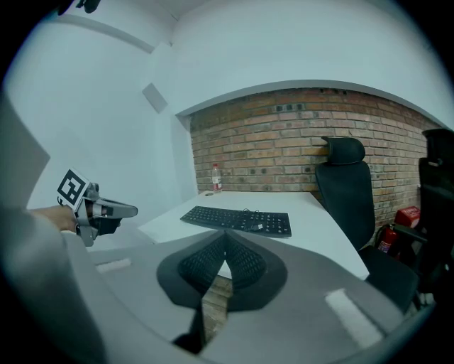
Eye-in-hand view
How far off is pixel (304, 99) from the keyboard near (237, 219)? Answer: roughly 81.6 cm
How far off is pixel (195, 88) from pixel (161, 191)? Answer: roughly 79.6 cm
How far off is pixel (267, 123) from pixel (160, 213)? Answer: roughly 101.2 cm
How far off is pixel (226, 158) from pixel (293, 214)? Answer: roughly 57.5 cm
